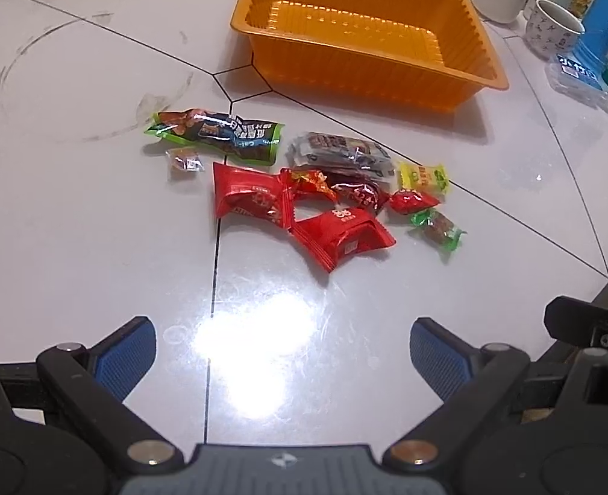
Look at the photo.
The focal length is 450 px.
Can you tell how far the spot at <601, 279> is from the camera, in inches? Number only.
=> 15.1
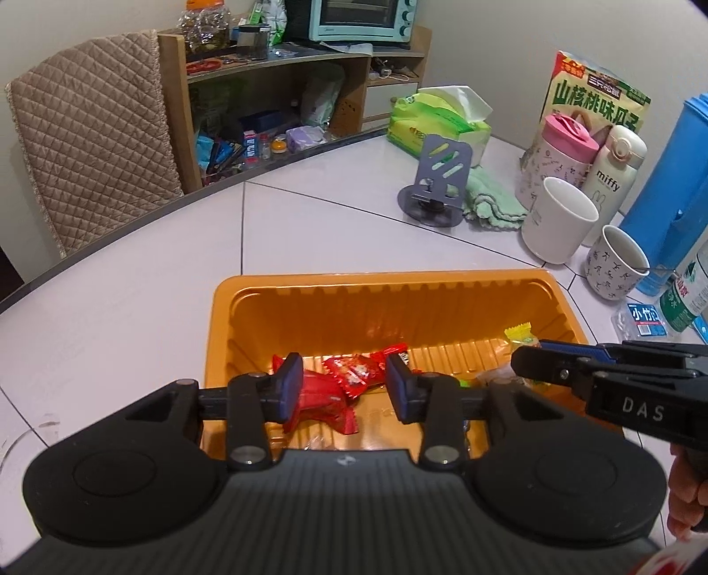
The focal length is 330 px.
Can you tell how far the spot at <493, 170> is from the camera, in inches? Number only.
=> 20.0
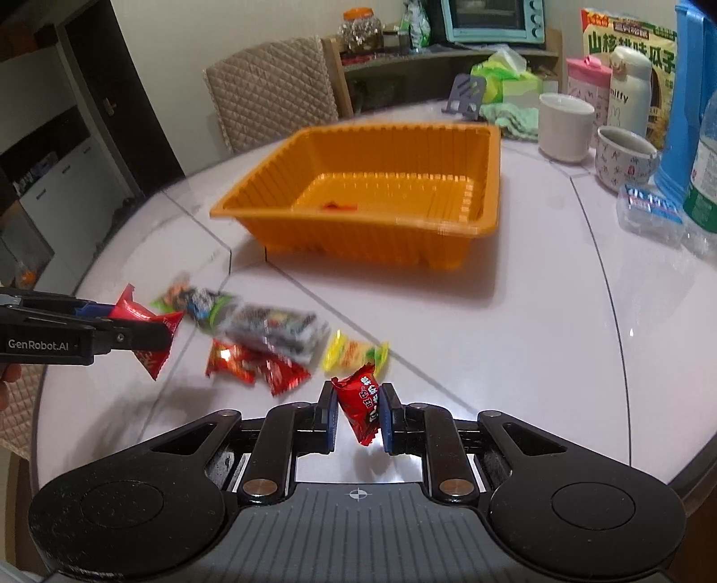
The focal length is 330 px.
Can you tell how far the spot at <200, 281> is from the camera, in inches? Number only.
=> 14.1
